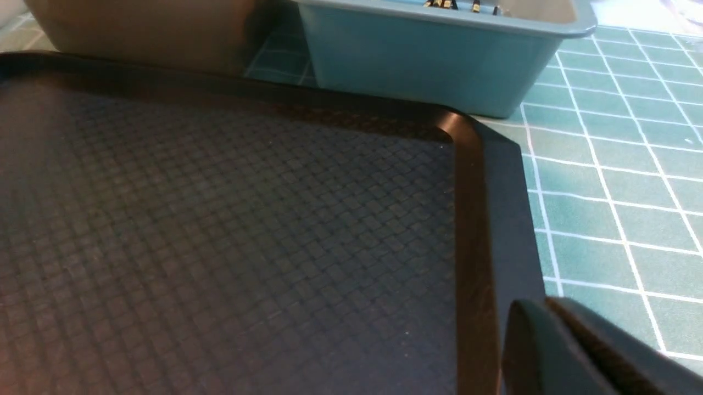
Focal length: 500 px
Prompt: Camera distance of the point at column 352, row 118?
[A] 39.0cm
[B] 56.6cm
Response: [A]

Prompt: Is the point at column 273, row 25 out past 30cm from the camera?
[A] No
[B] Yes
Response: [B]

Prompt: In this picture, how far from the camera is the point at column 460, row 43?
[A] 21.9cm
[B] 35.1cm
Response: [B]

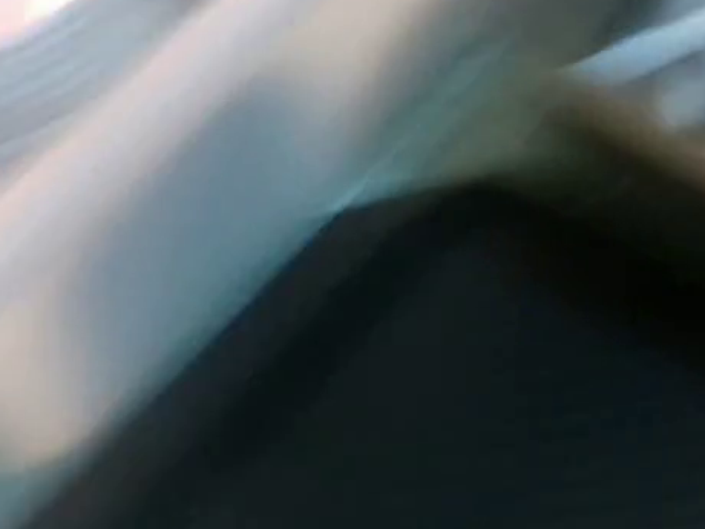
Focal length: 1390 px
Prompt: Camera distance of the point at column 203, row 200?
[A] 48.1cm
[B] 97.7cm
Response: [A]

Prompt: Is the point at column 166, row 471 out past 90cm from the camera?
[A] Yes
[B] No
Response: [B]

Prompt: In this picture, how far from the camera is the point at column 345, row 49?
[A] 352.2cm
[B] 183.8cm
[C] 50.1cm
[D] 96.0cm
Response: [C]

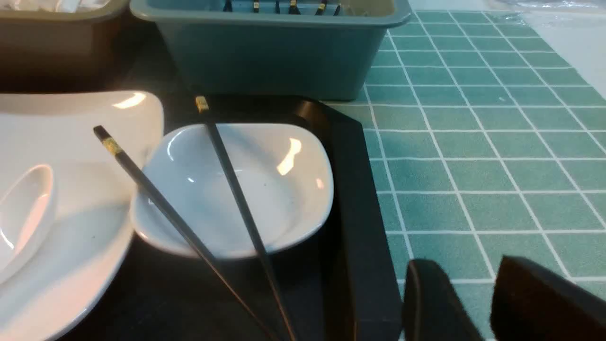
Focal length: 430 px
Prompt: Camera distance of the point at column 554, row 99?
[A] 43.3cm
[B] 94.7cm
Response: [A]

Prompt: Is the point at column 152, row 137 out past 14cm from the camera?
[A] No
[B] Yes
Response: [B]

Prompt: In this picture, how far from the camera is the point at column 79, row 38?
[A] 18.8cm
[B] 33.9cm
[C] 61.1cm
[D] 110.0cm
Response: [B]

